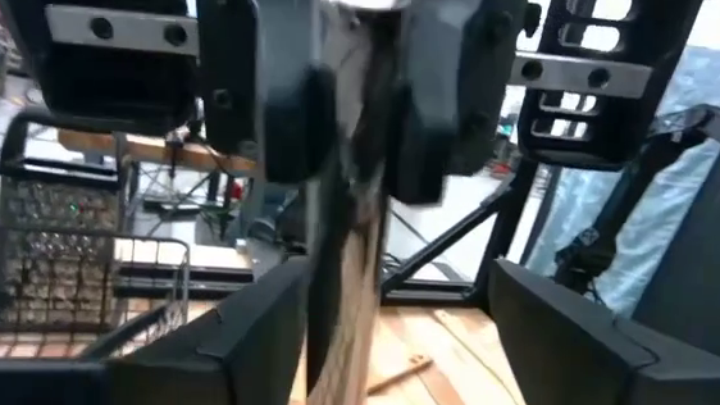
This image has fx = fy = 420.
Q: I need the actual distance from point <54, 263> to point <68, 292>, not the on-screen one.
(A) 38mm
(B) 70mm
(C) 21mm
(D) 11mm
A: A
Q: depth of point <481, 67>
(A) 110mm
(B) 219mm
A: A
Q: How far away does point <122, 180> sit from the point where this was shot?
(A) 1216mm
(B) 747mm
(C) 459mm
(D) 282mm
A: C
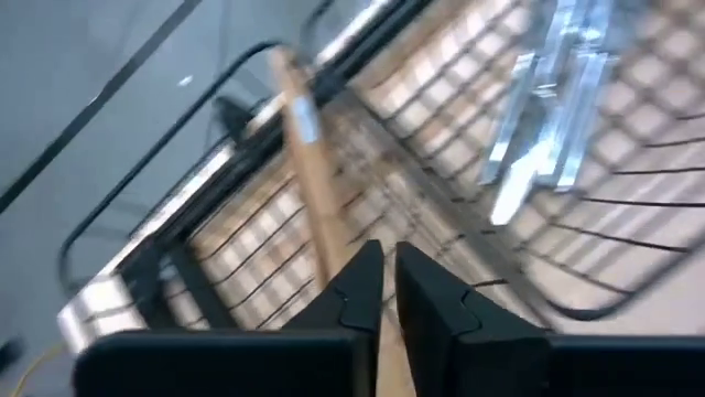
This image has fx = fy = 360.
Q: I need the actual distance from point <46, 83> to point <240, 36>, not the on-screen one.
(A) 1138mm
(B) 699mm
(C) 1853mm
(D) 3018mm
A: A
Q: depth of point <441, 330>
(A) 63mm
(B) 37mm
(C) 22mm
A: A
Q: How far away does point <240, 36> sit from the point where this was shot?
(A) 4311mm
(B) 1458mm
(C) 7412mm
(D) 2507mm
A: B
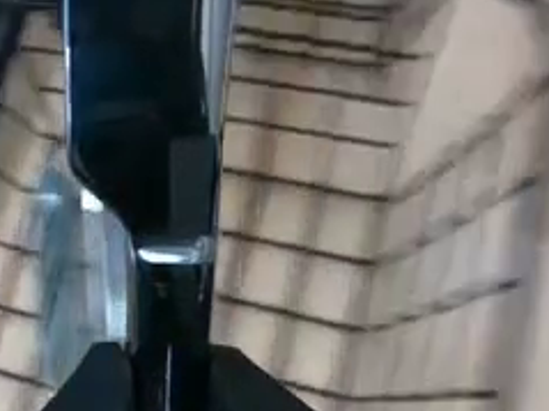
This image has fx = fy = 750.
Q: I need the actual distance from point <106, 143> to point <501, 295>, not the on-screen one.
(A) 140mm
(B) 75mm
(C) 260mm
A: C
Q: depth of point <325, 249>
(A) 648mm
(B) 909mm
(C) 329mm
(D) 462mm
A: C
Q: How far away does point <106, 143> sit from the point where this was shot?
(A) 89mm
(B) 352mm
(C) 177mm
A: A
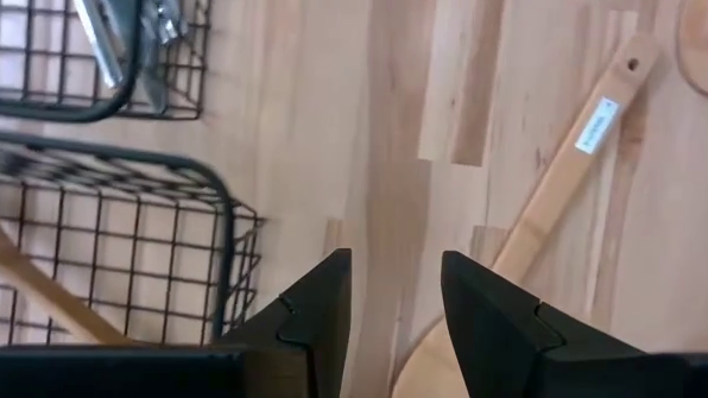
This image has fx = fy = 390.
Q: I need the actual distance from point <519, 386> to point <366, 24>, not the on-screen one.
(A) 251mm
(B) 176mm
A: A
Q: depth of point <507, 56>
(A) 167mm
(B) 258mm
(C) 108mm
(D) 398mm
A: B
Q: How far away does point <554, 256> sit from the point where this was shot?
(A) 259mm
(B) 157mm
A: A
